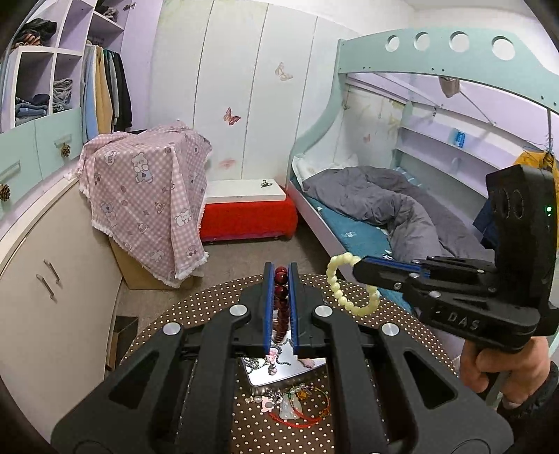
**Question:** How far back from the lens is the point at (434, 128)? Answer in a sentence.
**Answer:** From where the picture was taken, the point at (434, 128) is about 1.441 m away.

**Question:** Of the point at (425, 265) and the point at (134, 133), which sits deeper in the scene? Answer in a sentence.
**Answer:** Of the point at (425, 265) and the point at (134, 133), the one sitting further away is the point at (134, 133).

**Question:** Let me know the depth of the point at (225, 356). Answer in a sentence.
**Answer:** Seen from the camera, the point at (225, 356) lies at a depth of 0.055 m.

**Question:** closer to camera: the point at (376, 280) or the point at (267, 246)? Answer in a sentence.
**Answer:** The point at (376, 280) and the point at (267, 246) differ in depth, and the closer of them is the point at (376, 280).

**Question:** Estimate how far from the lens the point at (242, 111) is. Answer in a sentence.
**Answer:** Relative to the camera, the point at (242, 111) sits at a depth of 1.393 m.

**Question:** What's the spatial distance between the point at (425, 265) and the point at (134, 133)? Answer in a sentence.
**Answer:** The point at (134, 133) lies at a distance from the point at (425, 265) of about 1.490 m.

